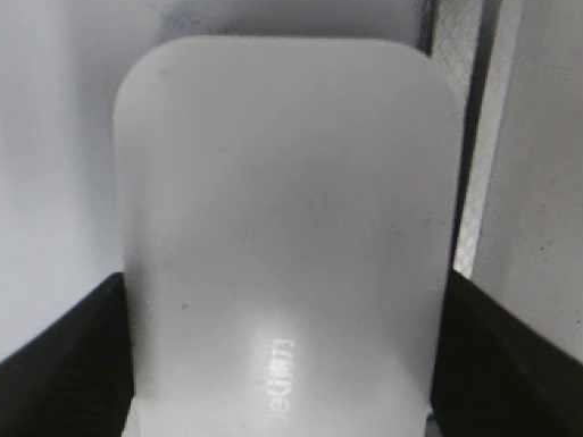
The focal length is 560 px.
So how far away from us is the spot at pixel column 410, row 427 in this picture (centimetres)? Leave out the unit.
11.5
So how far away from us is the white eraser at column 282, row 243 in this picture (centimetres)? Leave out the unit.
10.1
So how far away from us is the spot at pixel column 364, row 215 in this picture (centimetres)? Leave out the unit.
10.0
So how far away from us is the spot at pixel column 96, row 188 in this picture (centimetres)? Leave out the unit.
14.8
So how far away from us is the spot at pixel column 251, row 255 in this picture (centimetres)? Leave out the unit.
10.2
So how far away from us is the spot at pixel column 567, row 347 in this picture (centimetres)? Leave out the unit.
17.4
